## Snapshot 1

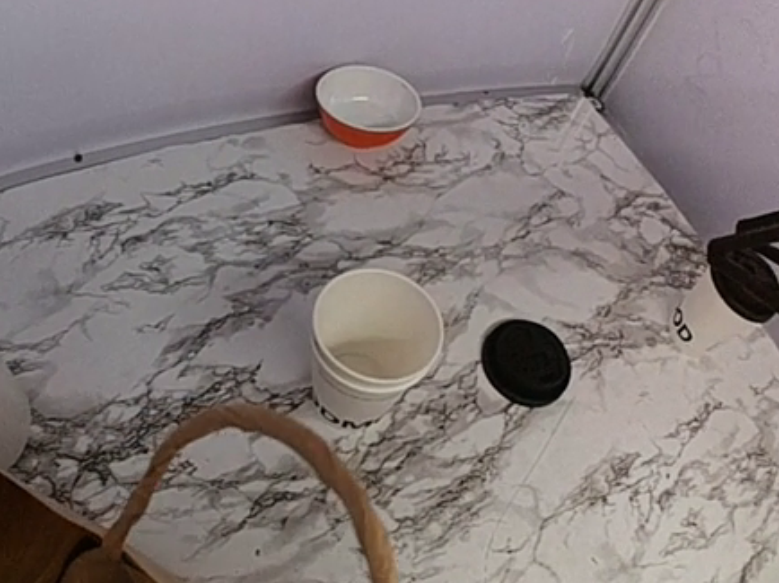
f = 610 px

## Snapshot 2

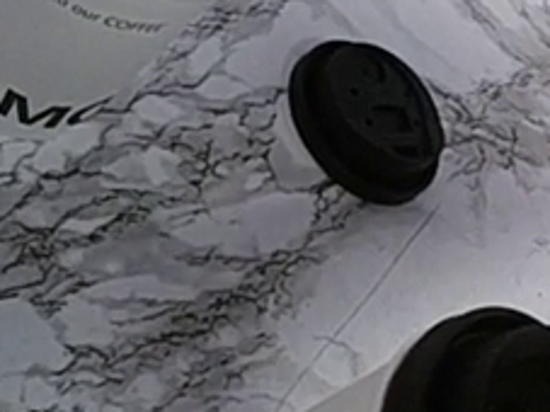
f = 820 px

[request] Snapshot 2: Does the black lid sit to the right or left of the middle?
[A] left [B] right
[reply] [B]
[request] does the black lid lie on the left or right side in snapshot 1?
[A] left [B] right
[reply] [B]
